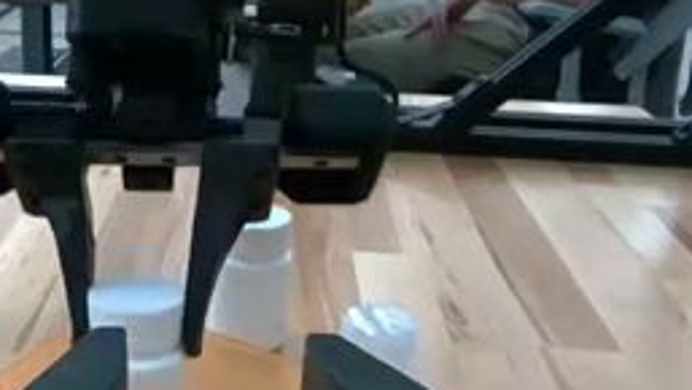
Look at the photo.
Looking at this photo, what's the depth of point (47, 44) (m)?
~1.687 metres

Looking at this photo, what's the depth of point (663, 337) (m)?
~0.524 metres

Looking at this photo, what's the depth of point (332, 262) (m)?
~0.562 metres

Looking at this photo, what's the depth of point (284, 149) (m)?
~0.348 metres

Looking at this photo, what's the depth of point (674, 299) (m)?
~0.570 metres

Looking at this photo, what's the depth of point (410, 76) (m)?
~1.735 metres

